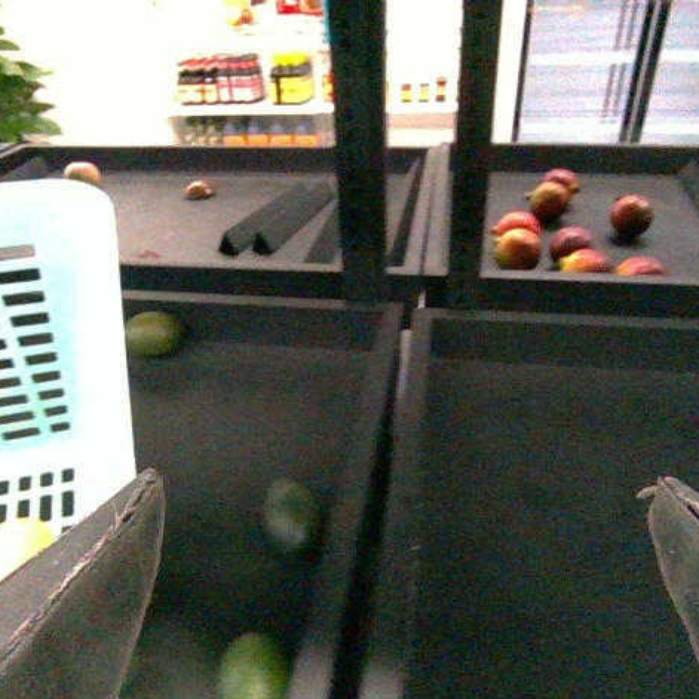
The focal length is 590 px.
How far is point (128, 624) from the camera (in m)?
0.09
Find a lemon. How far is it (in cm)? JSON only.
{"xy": [254, 668], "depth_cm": 43.5}
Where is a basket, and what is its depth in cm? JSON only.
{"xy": [6, 399], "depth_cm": 37.8}
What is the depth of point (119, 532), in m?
0.08
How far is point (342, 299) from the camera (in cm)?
95.0
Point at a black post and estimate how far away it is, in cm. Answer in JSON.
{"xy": [355, 21], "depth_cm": 62.9}
